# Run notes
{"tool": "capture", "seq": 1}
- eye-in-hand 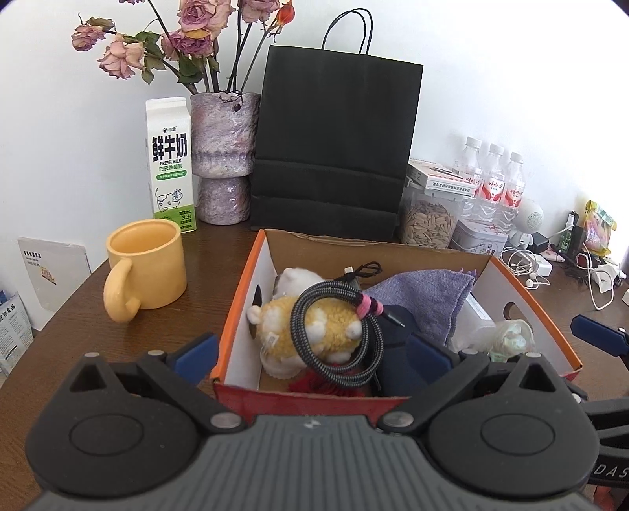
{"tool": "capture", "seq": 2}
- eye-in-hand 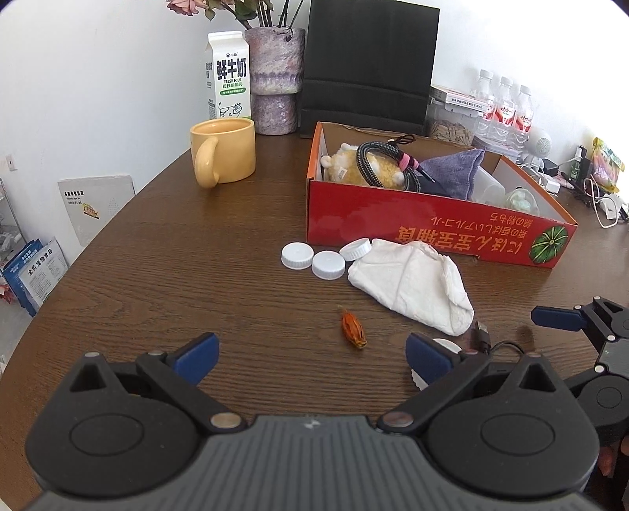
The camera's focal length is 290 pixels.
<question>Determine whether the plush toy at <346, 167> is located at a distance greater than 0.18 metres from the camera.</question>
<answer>yes</answer>
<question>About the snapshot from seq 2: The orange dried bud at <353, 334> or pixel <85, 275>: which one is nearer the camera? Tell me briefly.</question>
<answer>I'd say the orange dried bud at <353, 334>.</answer>
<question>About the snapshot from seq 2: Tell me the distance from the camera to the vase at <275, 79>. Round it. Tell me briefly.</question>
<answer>Depth: 0.49 metres.</answer>
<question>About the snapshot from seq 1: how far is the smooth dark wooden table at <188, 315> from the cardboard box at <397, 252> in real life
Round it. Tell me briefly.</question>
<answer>It's about 0.26 metres.</answer>
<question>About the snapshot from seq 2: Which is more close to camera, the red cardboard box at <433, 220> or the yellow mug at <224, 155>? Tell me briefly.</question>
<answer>The red cardboard box, I think.</answer>
